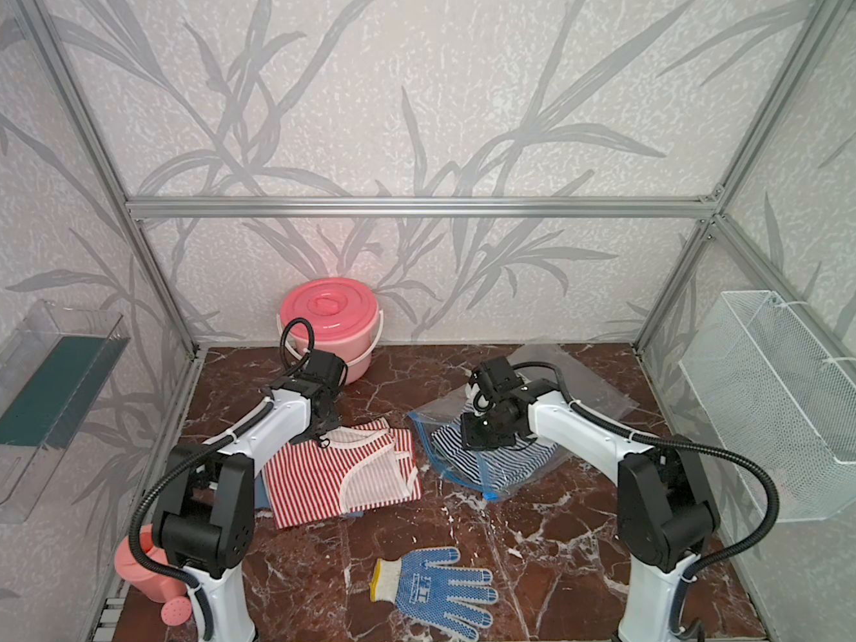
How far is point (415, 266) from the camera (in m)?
1.099
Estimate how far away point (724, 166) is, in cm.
91.6
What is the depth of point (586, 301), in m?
1.183
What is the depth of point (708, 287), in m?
1.028
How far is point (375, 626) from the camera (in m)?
0.809
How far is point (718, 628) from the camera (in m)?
0.808
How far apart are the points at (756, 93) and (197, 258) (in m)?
1.122
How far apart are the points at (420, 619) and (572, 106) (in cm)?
93.5
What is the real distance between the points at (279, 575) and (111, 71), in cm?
91.0
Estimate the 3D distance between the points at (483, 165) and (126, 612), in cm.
104.8
